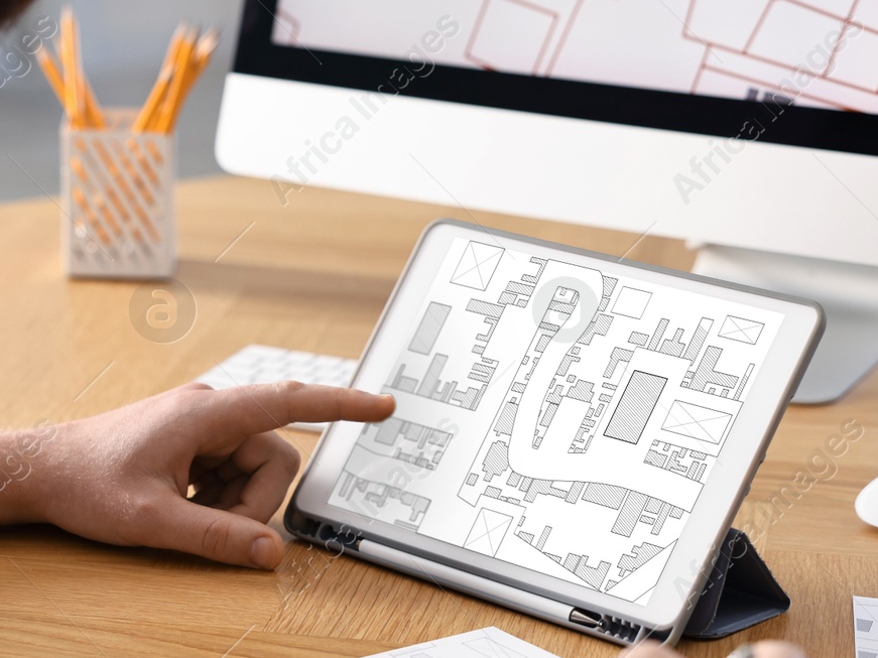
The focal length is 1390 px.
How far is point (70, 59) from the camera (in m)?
1.282
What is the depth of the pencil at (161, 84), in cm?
129.2
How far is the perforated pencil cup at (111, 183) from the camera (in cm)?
130.5
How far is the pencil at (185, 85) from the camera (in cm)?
133.1
